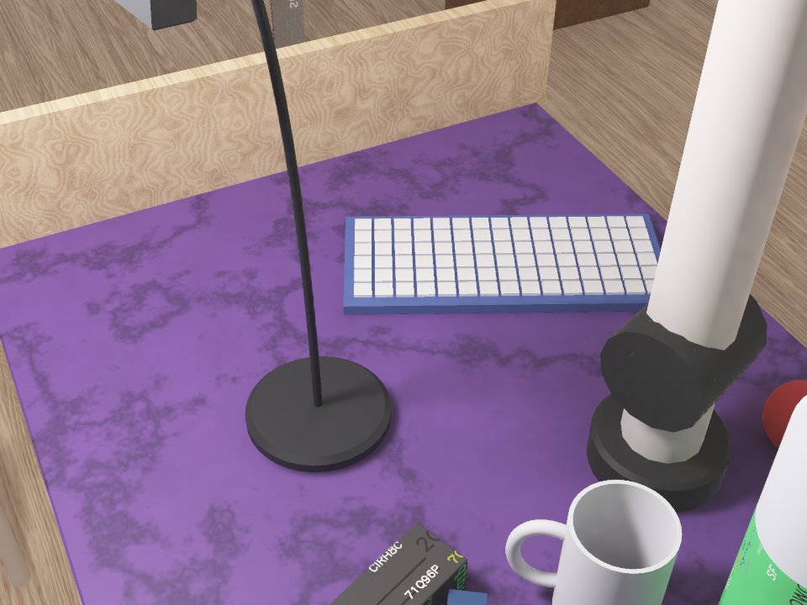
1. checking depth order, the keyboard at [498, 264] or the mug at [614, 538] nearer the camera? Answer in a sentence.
Checking the keyboard at [498, 264] against the mug at [614, 538], the one with less depth is the mug.
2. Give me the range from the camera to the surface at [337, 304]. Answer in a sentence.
The camera is separated from the surface at [337, 304] by 95.9 centimetres.
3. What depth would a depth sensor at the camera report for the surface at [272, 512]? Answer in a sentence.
The surface at [272, 512] appears at a camera distance of 78.8 centimetres.
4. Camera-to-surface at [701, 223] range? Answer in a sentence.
The range from the camera to the surface at [701, 223] is 63.7 centimetres.
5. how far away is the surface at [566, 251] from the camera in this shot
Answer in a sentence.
From the lens, the surface at [566, 251] is about 99.1 centimetres away.
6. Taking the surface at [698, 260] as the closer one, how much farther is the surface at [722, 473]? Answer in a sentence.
The depth of the surface at [722, 473] exceeds that of the surface at [698, 260] by 12.8 centimetres.
